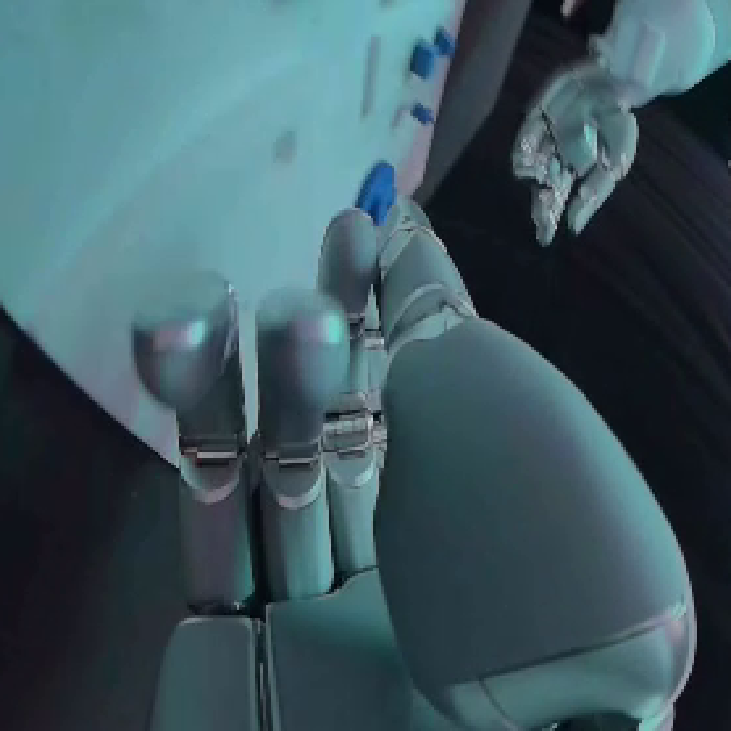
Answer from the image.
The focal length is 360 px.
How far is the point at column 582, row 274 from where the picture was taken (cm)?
The camera is 94.4 cm from the point at column 582, row 274.
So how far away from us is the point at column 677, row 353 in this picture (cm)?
About 90.9 cm from the camera.
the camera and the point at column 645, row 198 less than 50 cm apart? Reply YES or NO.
NO
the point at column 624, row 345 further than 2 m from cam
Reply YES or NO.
NO
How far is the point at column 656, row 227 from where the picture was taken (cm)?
111.1 cm.
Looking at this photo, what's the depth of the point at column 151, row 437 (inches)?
It's 7.3 in away.
